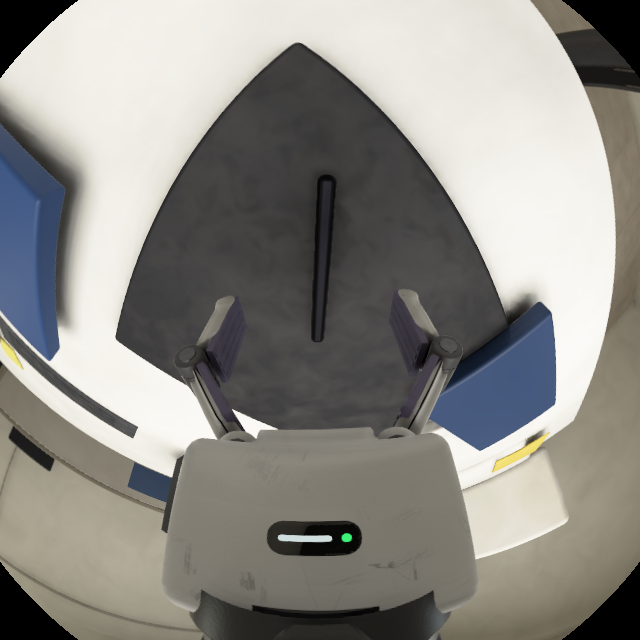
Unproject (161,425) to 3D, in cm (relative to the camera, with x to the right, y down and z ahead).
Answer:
(-37.0, 24.7, 44.3)

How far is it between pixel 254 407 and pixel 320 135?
0.334m

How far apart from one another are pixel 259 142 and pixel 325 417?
34.8cm

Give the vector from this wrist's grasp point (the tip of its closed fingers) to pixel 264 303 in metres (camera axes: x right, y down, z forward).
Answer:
(-0.049, -0.011, 0.079)

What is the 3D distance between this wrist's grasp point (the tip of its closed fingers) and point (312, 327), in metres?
0.084

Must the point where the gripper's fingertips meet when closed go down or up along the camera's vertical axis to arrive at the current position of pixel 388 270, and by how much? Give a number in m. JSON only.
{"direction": "up", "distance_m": 0.038}

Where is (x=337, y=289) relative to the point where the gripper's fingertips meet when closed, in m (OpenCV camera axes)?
(0.017, -0.022, 0.071)

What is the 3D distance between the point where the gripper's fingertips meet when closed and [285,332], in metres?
0.107

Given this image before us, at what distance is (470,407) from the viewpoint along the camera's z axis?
29.2 cm

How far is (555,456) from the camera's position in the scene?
4.406 ft

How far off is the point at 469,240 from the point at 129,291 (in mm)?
336

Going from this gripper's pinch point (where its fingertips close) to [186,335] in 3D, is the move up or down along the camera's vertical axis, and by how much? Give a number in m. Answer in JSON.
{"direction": "down", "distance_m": 0.021}

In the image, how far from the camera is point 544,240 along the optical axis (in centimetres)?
18.5

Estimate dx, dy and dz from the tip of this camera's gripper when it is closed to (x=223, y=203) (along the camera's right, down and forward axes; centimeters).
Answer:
(-7.1, -8.3, 2.1)

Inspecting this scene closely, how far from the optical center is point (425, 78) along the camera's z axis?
10.6 centimetres

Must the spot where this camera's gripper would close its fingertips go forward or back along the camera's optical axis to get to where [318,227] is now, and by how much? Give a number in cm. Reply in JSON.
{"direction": "forward", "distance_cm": 2.5}

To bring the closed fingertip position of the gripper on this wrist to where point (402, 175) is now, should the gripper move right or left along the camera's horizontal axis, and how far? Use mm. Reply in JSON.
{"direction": "right", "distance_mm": 61}

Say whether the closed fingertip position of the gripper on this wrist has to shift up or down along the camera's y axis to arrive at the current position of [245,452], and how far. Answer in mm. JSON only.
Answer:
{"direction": "down", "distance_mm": 36}

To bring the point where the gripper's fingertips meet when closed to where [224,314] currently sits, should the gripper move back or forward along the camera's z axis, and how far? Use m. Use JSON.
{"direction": "back", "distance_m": 0.019}

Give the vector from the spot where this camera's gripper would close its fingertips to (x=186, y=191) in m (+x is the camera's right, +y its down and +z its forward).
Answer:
(-0.101, -0.094, 0.011)
